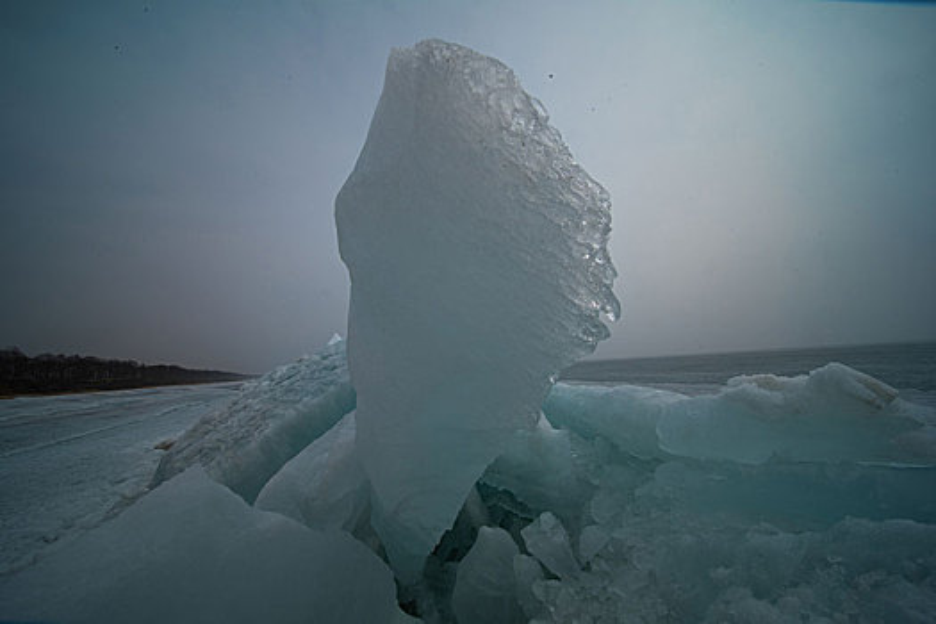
Depth reading at the ice shard located at (x=459, y=282)? Answer: 113.0 cm
In this picture, how far from the camera is the surface at (x=516, y=145)? Answer: 115.9 cm
Length of the straight line joining the ice shard located at (x=459, y=282) and the surface at (x=476, y=314)? Answer: 8.7 cm
i need the depth for the surface at (x=492, y=432) Answer: 111.8 cm
If I'm looking through this camera, how far away is the surface at (x=476, y=314)? Answer: 112.5 cm
How far away from the viewer does the surface at (x=917, y=494) sit? Answer: 110.9 cm
